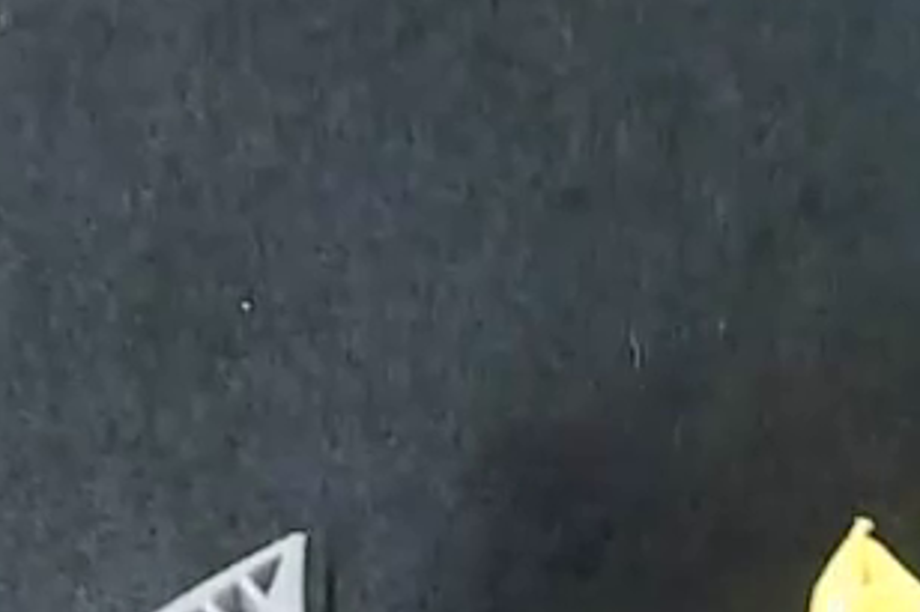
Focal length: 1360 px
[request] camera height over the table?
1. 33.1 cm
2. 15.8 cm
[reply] 2
